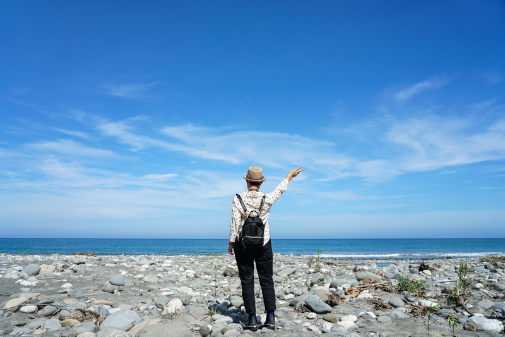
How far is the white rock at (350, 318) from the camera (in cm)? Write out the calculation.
Edge pixels: (341, 317), (357, 319)
Physical size ≈ 24.0 cm
Size in pixels = √((357 − 341)² + (319 − 317)²) = 16 px
Focal length ≈ 290 px
Distance from the camera = focal length × physical size ÷ size in pixels = 290 × 24.0 ÷ 16 = 435.0 cm
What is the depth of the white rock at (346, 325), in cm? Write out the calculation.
Edge pixels: (337, 323), (357, 327)
Physical size ≈ 29.2 cm
Size in pixels = √((357 − 337)² + (327 − 323)²) = 20 px
Distance from the camera = focal length × physical size ÷ size in pixels = 290 × 29.2 ÷ 20 = 423.4 cm
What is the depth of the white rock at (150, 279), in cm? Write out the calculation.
Edge pixels: (143, 277), (158, 279)
Physical size ≈ 37.3 cm
Size in pixels = √((158 − 143)² + (279 − 277)²) = 15 px
Distance from the camera = focal length × physical size ÷ size in pixels = 290 × 37.3 ÷ 15 = 721.1 cm
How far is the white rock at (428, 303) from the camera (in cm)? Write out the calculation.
Edge pixels: (417, 300), (436, 305)
Physical size ≈ 32.8 cm
Size in pixels = √((436 − 417)² + (305 − 300)²) = 20 px
Distance from the camera = focal length × physical size ÷ size in pixels = 290 × 32.8 ÷ 20 = 475.6 cm
